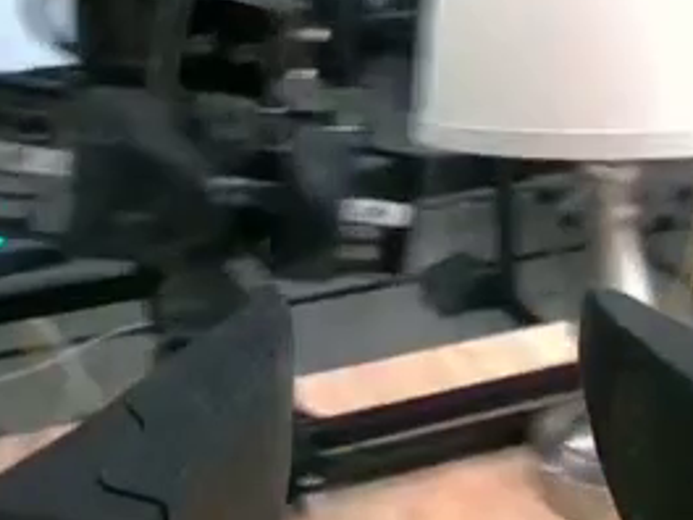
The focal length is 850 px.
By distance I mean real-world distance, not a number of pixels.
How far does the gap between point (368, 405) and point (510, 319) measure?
2196mm

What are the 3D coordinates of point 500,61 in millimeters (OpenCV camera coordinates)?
(88, -114, 476)

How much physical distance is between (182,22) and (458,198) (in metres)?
3.470

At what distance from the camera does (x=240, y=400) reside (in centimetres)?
7.6

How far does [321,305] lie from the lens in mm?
3078

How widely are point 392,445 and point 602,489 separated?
17.5 centimetres

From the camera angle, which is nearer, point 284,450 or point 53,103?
point 284,450

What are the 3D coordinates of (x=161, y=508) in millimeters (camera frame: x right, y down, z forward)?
(-12, 16, 59)

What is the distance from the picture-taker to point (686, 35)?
0.436m

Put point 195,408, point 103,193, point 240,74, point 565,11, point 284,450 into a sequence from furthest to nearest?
point 565,11, point 240,74, point 103,193, point 284,450, point 195,408

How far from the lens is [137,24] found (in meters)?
0.366

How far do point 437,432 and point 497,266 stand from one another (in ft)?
7.779

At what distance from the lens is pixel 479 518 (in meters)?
0.630

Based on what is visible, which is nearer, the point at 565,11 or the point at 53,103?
the point at 53,103

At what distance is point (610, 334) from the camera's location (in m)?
0.094

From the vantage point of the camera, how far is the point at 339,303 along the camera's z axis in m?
3.091

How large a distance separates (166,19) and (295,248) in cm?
10.9

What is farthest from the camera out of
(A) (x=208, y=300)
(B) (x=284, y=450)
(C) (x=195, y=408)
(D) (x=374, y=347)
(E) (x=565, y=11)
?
(D) (x=374, y=347)

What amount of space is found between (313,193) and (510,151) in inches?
7.46

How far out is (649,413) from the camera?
85mm

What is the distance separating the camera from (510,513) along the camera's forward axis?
24.75 inches

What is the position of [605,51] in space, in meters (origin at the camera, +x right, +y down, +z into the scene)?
(0.138, -0.112, 0.443)

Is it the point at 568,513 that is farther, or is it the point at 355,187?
the point at 568,513
